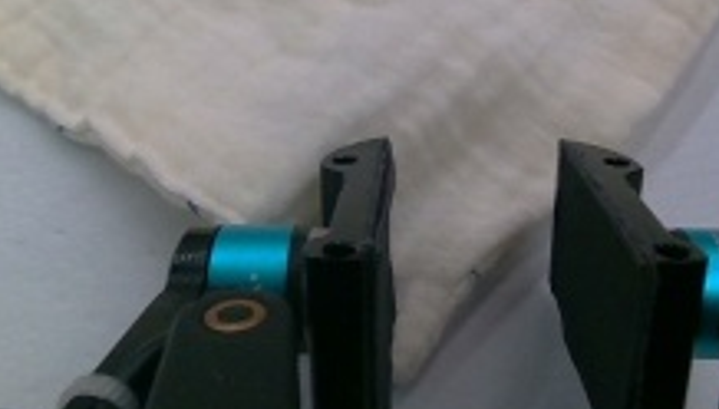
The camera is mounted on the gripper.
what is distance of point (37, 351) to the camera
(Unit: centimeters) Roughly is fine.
11 centimeters.
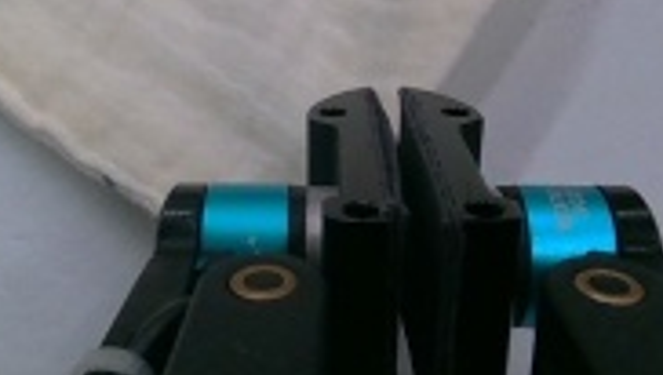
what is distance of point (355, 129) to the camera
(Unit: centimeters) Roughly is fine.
10 centimeters.
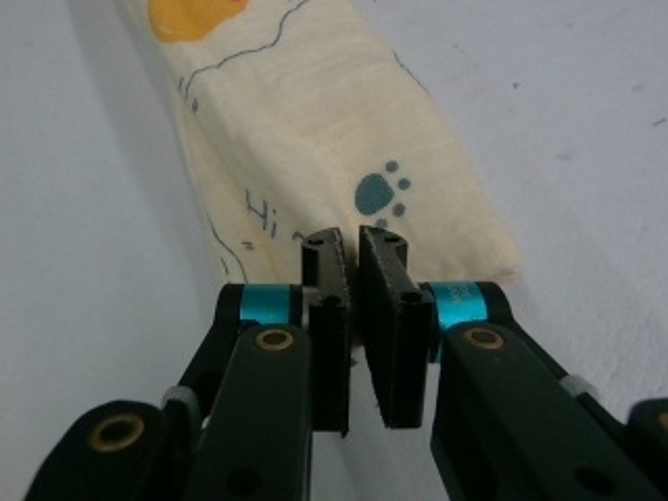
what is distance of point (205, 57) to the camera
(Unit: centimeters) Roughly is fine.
16 centimeters.
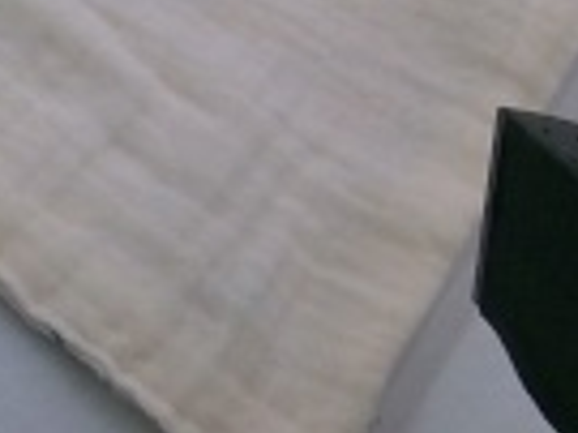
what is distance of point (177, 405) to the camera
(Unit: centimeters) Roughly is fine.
14 centimeters.
